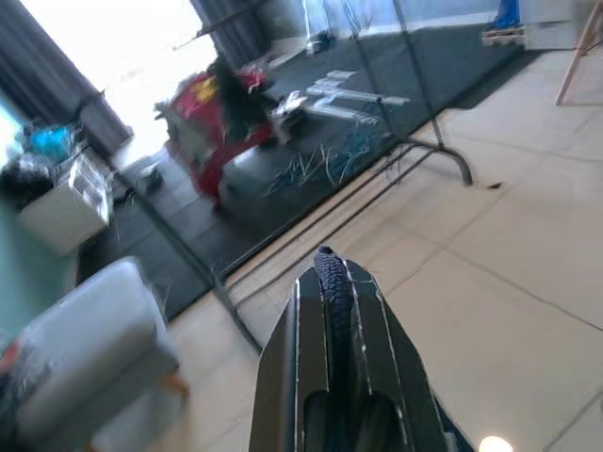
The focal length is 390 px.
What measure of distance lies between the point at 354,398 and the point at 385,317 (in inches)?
0.73

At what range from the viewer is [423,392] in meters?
0.07

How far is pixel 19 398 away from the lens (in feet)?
3.20

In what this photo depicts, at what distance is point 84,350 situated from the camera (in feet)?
3.39

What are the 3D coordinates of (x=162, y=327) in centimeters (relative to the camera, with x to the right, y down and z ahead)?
(-46.0, 33.4, 123.2)

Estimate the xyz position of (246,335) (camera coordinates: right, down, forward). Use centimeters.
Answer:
(-18.1, 34.6, 118.2)

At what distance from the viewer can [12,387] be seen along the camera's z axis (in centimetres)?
99.8

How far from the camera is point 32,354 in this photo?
3.675 feet

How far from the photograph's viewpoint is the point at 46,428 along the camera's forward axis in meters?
0.96

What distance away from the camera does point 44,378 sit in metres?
1.01

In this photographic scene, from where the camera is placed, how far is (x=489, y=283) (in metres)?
1.09

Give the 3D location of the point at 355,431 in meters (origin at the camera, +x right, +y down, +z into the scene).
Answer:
(0.009, 0.037, 0.068)

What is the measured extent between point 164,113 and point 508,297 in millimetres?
1032

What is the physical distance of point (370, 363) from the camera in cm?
6.9
